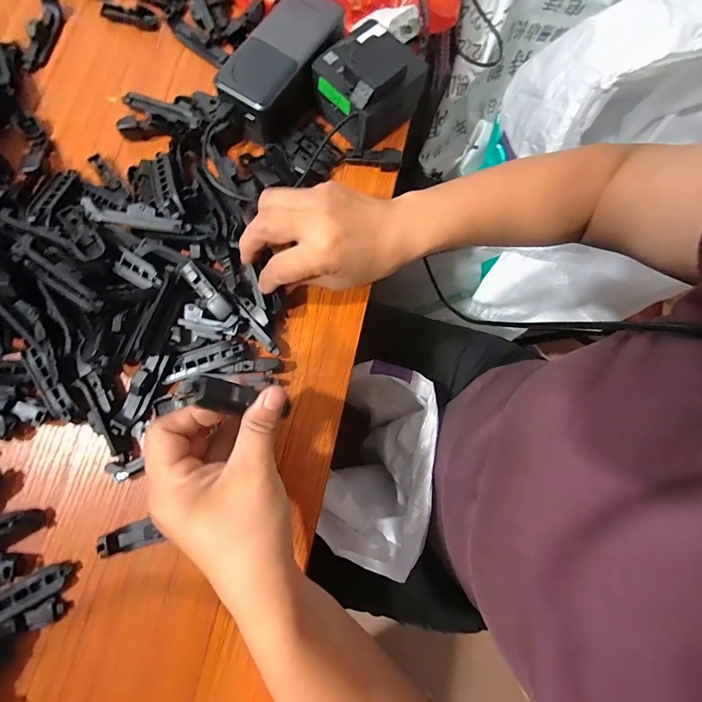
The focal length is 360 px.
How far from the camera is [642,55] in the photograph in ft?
1.02

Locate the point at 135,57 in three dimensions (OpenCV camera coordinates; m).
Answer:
(-0.208, -0.282, 0.341)

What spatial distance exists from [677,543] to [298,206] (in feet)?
0.86

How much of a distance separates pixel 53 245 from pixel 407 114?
0.33 m

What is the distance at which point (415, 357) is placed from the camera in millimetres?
476

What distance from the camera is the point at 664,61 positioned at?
0.31m

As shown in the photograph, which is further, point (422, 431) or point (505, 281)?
point (505, 281)

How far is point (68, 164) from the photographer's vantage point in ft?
1.02

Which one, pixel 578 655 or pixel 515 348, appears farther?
pixel 515 348

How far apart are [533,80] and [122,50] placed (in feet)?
1.37

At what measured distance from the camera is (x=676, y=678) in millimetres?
149

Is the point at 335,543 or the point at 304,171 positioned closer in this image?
the point at 304,171

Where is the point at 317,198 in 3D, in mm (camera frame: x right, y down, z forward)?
(-23, -102, 242)

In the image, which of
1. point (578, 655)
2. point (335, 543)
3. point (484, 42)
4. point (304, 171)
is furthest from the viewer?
point (484, 42)

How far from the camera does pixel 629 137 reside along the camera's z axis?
529 millimetres

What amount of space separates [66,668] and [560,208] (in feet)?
1.56

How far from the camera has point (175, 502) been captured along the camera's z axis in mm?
170

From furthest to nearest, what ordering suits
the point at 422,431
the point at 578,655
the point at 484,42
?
the point at 484,42 > the point at 422,431 > the point at 578,655

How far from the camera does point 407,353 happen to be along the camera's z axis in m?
0.48

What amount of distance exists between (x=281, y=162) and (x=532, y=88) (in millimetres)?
296

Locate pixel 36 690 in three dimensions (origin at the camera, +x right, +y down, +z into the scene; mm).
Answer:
(-213, 230, 234)

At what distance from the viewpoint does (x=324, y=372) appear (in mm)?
294

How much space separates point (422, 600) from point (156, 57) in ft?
2.13
